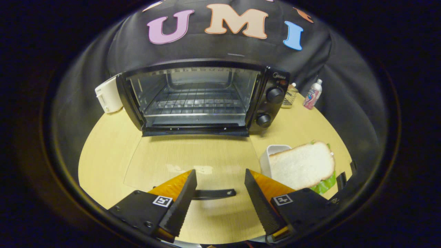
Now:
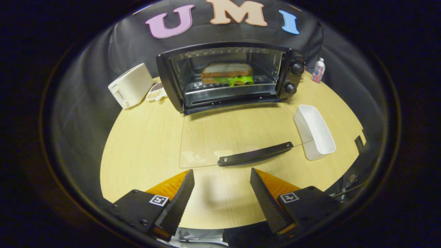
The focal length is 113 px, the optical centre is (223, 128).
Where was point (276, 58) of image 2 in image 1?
[251, 81]
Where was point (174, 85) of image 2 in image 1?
[132, 106]
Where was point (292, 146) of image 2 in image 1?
[235, 193]
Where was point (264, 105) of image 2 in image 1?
[228, 137]
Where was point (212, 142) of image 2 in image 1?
[159, 170]
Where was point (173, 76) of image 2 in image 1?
[131, 97]
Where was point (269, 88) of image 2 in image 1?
[238, 117]
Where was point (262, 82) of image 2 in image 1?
[235, 108]
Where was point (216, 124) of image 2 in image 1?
[169, 152]
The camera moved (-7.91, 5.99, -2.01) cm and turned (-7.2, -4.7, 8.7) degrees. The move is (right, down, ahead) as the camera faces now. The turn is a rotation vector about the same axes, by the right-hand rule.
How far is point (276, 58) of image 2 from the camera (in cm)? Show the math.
Same point in image 1: (251, 81)
Lens distortion: too large to triangulate
Depth ≈ 21.2 cm
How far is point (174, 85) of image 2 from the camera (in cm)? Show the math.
Same point in image 1: (132, 106)
Lens distortion: too large to triangulate
Depth ≈ 21.8 cm
